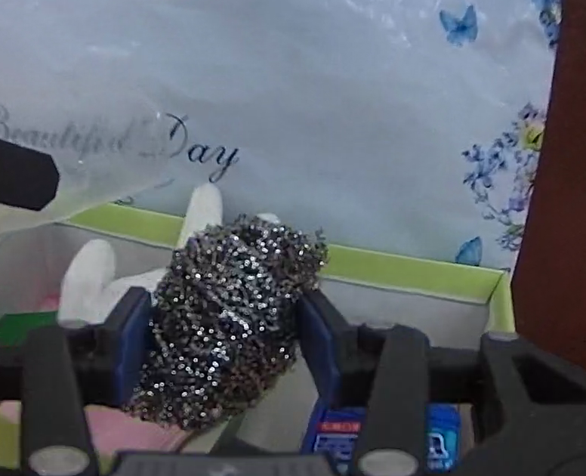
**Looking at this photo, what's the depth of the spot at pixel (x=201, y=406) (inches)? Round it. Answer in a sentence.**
The spot at pixel (x=201, y=406) is at a depth of 5 inches.

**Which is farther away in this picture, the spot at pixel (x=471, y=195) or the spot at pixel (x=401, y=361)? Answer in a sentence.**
Seen from the camera, of the spot at pixel (x=471, y=195) and the spot at pixel (x=401, y=361) the further one is the spot at pixel (x=471, y=195).

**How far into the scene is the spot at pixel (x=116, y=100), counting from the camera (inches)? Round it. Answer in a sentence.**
The z-distance from the camera to the spot at pixel (x=116, y=100) is 11 inches.

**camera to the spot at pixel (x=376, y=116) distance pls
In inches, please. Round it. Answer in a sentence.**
From the lens, the spot at pixel (x=376, y=116) is about 10 inches away.

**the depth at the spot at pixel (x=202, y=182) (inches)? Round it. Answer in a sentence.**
The camera depth at the spot at pixel (x=202, y=182) is 12 inches.

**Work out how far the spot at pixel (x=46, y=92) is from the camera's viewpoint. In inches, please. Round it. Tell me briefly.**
The spot at pixel (x=46, y=92) sits 11 inches from the camera.

